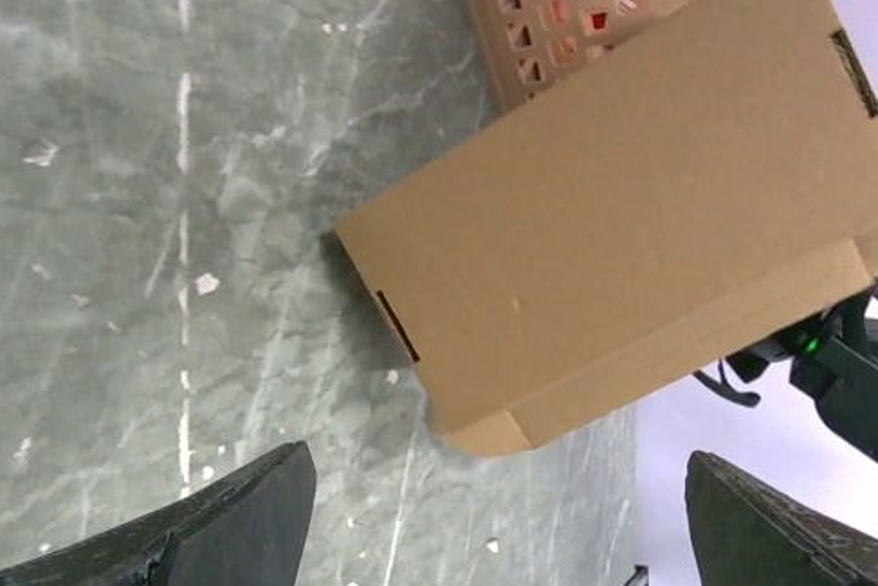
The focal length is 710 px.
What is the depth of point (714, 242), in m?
0.248
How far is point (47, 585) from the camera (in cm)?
7.4
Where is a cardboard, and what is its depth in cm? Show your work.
Pixel: (713, 186)
Opposite edges: (410, 352), (871, 88)
Size in pixels = √((871 - 410)² + (352 - 88)²) = 531 px
Actual size ≈ 18.2 cm
Distance from the camera = focal length × actual size / size in pixels = 710 × 18.2 / 531 = 24.3 cm
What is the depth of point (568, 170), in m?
0.250
